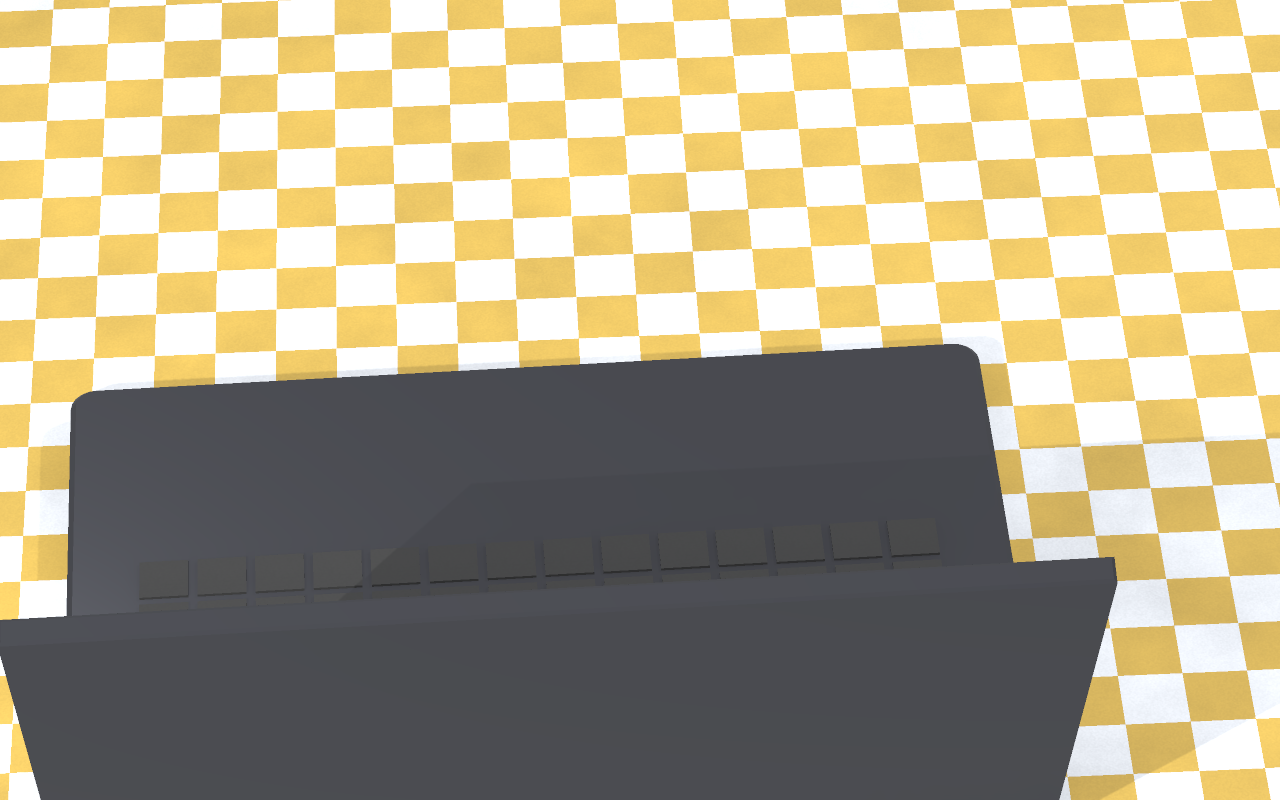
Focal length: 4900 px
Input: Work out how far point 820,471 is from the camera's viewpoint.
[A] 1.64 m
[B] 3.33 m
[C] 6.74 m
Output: A
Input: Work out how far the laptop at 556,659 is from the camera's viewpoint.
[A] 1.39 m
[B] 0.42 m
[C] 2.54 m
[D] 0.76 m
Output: A
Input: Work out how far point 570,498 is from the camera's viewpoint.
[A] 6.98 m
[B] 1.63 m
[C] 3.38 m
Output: B
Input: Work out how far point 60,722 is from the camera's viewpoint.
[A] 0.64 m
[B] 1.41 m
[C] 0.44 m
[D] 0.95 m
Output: B
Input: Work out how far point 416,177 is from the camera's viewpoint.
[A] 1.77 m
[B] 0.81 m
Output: A
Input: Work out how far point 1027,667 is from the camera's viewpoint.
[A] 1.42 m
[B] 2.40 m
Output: A
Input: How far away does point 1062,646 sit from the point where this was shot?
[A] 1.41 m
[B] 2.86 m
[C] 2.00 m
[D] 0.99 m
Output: A
